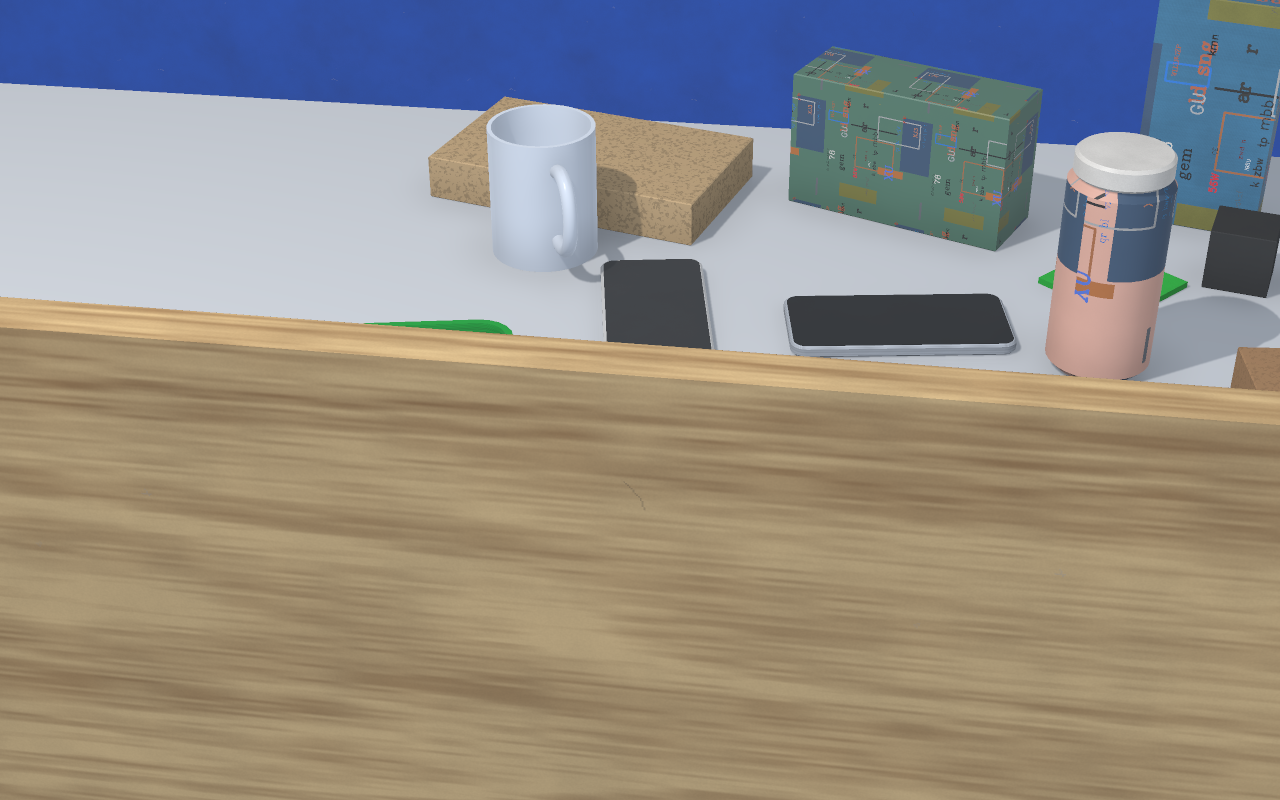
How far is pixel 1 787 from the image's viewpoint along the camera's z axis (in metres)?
0.736

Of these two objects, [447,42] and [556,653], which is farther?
[447,42]

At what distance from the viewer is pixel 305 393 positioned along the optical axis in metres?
0.613

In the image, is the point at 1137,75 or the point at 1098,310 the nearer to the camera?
the point at 1098,310

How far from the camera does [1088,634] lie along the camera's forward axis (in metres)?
0.615

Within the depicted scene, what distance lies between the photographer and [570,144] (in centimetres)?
126.9

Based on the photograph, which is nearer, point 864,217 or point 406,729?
point 406,729

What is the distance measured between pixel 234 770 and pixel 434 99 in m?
1.102

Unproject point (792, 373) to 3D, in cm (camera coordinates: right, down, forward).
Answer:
(4.9, -0.8, 59.0)

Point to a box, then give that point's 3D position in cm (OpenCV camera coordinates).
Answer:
(913, 146), at (19.6, -18.2, 133.0)

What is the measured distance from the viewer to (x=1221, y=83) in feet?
4.280

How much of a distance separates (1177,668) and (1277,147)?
1.124 meters

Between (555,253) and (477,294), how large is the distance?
0.212 ft

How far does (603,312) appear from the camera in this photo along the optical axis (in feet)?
4.094

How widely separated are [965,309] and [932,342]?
52 millimetres

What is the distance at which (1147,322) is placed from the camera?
3.804ft

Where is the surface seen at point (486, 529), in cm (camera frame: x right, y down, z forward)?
(-5.2, 4.4, 63.1)

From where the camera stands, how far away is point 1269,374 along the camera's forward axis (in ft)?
3.607

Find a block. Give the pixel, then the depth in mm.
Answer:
(1242, 251), 1264 mm
